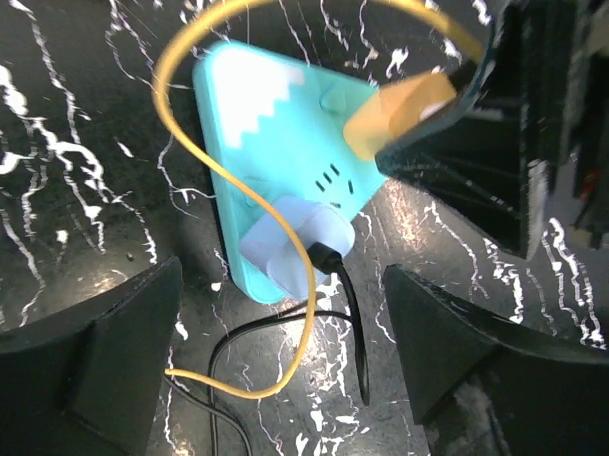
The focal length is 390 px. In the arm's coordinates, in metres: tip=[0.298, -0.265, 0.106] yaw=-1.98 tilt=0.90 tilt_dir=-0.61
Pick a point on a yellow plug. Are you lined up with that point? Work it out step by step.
Yellow plug: pixel (407, 101)
Where the gripper would land if it went straight down: (265, 260)
Offset right in the picture ≈ 0.066 m
Offset up in the picture ≈ 0.078 m
Picture right, in the arm's axes = (cos(yaw), sin(yaw)) = (cos(-1.98), sin(-1.98)) = (-0.398, -0.917)
Picture up, in the arm's axes = (-sin(yaw), cos(yaw)) = (0.917, -0.398)
Move = offset right · picture right + offset up · picture up = 0.066 · (-0.398, -0.917) + 0.078 · (0.917, -0.398) = (0.045, -0.092) m
Goal = tip + move = (0.298, -0.265) + (0.045, -0.092) = (0.343, -0.357) m
Length of the move = √(0.045² + (-0.092)²) = 0.102 m
Lined up (within 0.02 m)? 0.102 ≥ 0.02, so no
